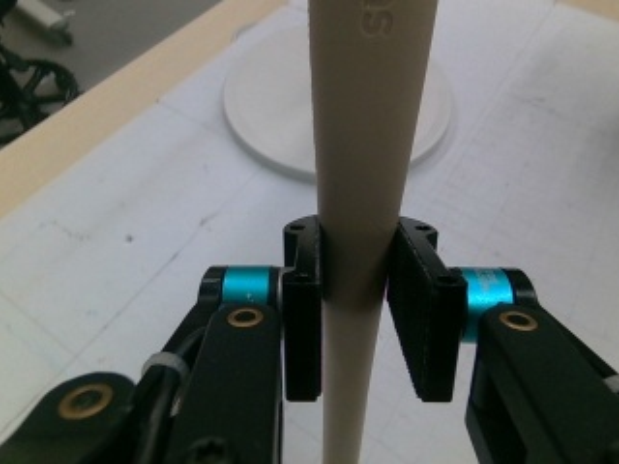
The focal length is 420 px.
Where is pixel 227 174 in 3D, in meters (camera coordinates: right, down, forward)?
(-0.067, -0.046, 0.342)

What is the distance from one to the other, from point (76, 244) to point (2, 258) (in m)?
0.050

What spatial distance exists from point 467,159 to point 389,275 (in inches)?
11.09

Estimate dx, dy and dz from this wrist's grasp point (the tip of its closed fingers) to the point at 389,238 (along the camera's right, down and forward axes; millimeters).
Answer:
(7, -6, -18)

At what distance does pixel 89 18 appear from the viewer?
5.083ft

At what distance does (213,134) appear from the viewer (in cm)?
36.6

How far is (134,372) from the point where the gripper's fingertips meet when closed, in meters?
0.201

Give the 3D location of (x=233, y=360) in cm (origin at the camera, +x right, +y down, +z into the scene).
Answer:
(-1.1, 1.8, 5.9)

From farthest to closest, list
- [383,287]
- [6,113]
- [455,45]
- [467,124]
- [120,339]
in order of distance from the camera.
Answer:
[6,113]
[455,45]
[467,124]
[120,339]
[383,287]

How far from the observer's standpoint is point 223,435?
1.86 inches

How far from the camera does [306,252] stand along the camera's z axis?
8.6cm

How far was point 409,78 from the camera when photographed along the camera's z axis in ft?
0.224

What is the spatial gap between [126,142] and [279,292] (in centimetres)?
33.0

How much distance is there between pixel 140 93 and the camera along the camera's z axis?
39.4cm

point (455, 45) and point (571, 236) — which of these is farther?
point (455, 45)

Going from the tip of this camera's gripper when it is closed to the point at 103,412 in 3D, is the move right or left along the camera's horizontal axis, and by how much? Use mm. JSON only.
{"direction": "left", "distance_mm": 37}

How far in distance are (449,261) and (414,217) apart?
4.4 centimetres

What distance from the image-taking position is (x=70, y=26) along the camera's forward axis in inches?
59.97

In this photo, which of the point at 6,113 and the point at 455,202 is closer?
the point at 455,202

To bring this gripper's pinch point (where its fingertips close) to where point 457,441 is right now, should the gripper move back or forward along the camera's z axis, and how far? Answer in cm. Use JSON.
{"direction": "forward", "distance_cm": 12.5}

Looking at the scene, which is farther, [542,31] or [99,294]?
[542,31]

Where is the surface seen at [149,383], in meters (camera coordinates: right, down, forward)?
(-0.023, 0.022, 0.062)

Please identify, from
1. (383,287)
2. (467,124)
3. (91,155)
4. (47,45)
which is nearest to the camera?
(383,287)

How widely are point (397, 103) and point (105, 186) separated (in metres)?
0.317

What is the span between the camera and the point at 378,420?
0.244 meters

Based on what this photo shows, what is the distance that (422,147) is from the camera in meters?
0.346

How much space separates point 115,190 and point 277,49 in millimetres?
210
